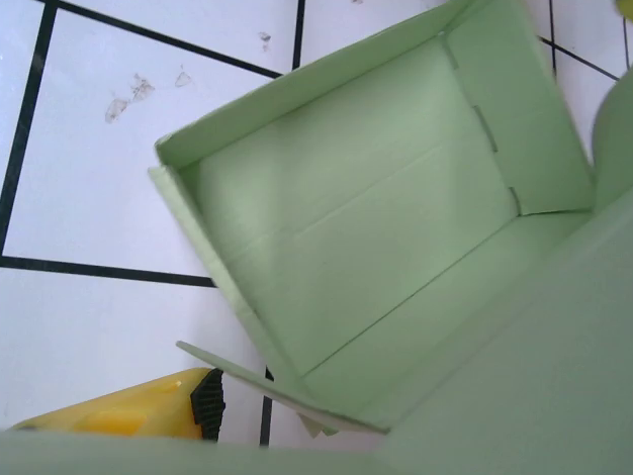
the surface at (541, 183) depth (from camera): 8 in
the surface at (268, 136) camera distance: 7 in
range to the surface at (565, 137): 8 in
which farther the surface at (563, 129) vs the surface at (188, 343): the surface at (563, 129)
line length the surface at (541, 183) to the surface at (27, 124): 9 in
